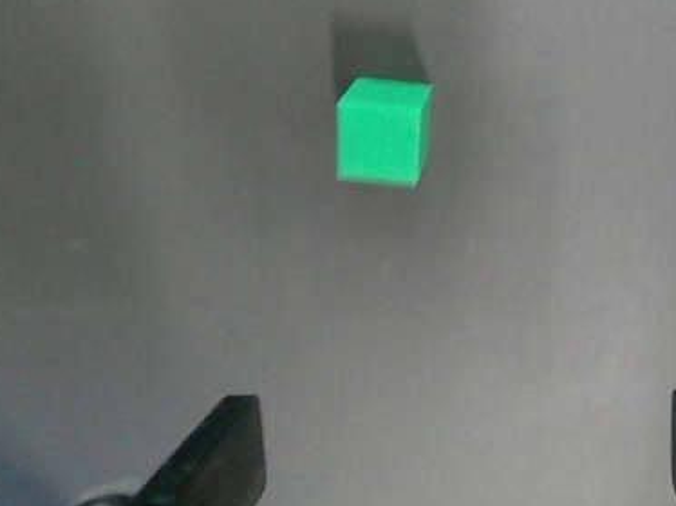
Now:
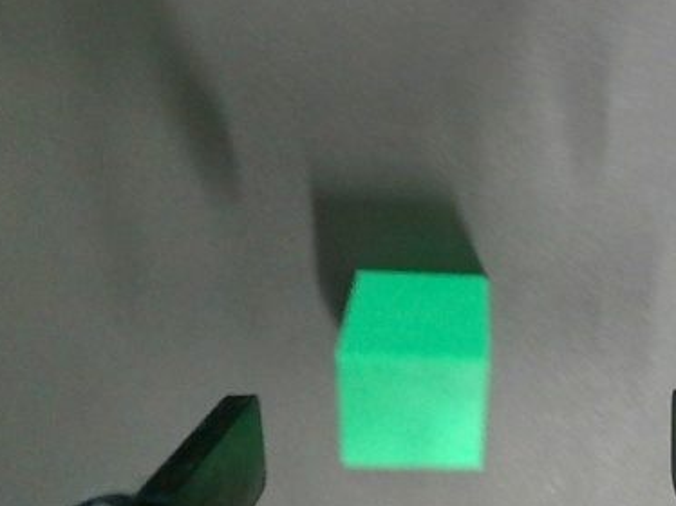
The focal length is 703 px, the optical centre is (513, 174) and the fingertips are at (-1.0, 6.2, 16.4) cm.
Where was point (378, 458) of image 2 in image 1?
[358, 173]
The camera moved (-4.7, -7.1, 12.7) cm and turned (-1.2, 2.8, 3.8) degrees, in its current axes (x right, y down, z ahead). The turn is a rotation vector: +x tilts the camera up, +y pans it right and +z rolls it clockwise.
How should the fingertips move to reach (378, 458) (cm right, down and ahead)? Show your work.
In image 1: (358, 173)
Lens distortion: small
Corrected for the turn = (358, 173) rotated by (1.2, -2.8, -3.8) degrees = (321, 170)
Disparity in y = 170 - 458 = -288 px
Pixels from centre = 170 - 174 = -4 px
Depth = (focal length * move down - pixels from centre * move ahead) / disparity = (703 * (-7.1) - (-4) * 12.7) / (-288) = (-4991.3 - (-50.8)) / (-288) = -4940.5 / (-288) = 17.2 cm
Right of the camera = (x - centre x) * depth / focal length = (378 - 513) * 17.2 / 703 = -3.3 cm
Down from the camera = (y - centre y) * depth / focal length = (458 - 174) * 17.2 / 703 = 6.9 cm
Offset = (right, down, depth) - fingertips = (-3.3, 6.9, 17.2) - (-1.0, 6.2, 16.4) = (-2.3, 0.7, 0.8) cm
Between the fingers? maybe
